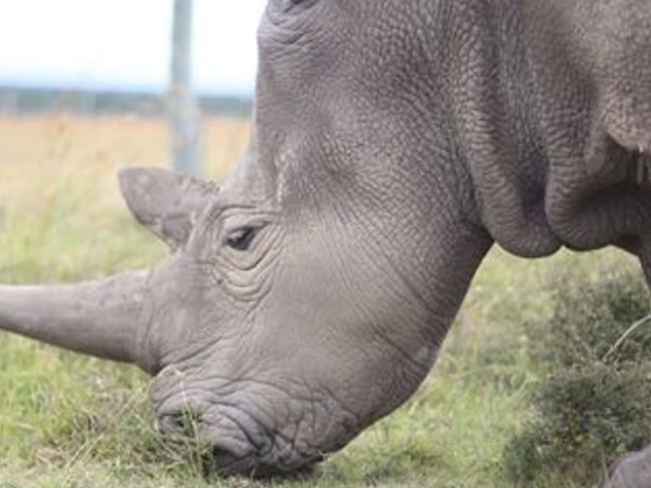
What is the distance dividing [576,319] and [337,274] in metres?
3.76

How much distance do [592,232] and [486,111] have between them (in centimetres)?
47

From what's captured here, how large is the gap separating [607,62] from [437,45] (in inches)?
53.4

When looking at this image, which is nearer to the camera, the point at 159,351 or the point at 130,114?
the point at 159,351

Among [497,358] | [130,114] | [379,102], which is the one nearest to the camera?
[379,102]

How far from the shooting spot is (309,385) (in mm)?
12507

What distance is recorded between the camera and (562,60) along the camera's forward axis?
448 inches

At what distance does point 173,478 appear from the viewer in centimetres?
1283

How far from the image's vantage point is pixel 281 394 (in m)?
12.6

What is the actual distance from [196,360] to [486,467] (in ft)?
4.89

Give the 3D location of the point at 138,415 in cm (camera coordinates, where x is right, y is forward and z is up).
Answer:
(-62, 1349, -57)

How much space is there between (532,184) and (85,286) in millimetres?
2021

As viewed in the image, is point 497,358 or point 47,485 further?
point 497,358

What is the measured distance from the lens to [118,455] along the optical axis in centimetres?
1335

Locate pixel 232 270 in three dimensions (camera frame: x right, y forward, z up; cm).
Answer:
(-29, 1275, -8)

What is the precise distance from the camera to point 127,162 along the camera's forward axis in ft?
93.3

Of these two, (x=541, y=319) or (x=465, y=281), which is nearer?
(x=465, y=281)

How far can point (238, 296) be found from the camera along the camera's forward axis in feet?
41.7

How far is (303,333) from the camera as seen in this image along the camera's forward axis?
40.8 feet

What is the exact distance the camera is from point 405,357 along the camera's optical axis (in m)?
12.5

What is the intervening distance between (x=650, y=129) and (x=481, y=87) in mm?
1281

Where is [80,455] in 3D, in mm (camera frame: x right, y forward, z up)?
(-810, 13490, -698)

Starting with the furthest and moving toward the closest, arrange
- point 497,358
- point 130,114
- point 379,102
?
point 130,114, point 497,358, point 379,102
